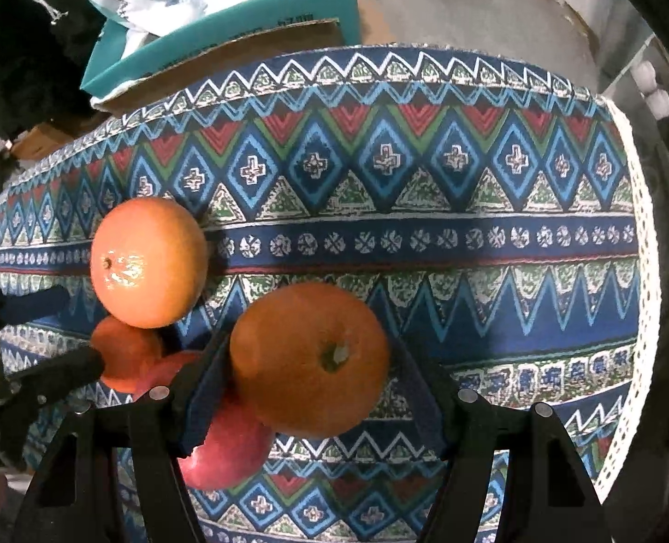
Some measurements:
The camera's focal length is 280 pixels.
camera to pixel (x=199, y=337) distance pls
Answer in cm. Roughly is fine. 15 centimeters.
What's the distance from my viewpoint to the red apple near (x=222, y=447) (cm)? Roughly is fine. 9 centimeters.
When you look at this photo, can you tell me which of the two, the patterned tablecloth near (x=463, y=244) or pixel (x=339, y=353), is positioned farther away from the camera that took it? The patterned tablecloth near (x=463, y=244).
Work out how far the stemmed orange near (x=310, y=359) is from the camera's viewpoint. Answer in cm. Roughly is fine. 9 centimeters.
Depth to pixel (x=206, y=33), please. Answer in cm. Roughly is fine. 19 centimeters.
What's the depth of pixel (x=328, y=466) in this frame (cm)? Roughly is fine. 13 centimeters.
